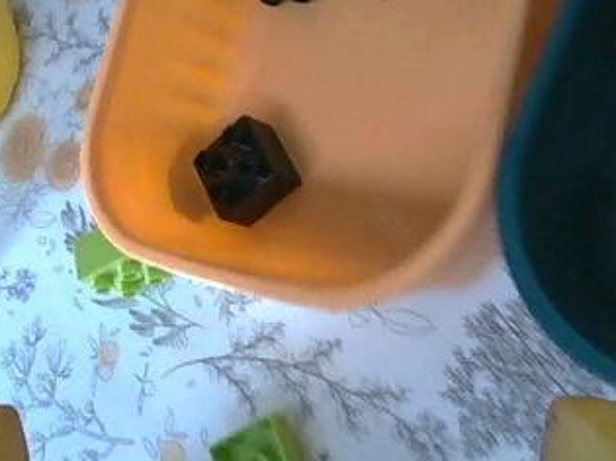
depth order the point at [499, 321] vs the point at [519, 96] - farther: The point at [499, 321].
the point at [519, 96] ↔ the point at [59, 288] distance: 257 mm.
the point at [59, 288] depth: 377 mm.
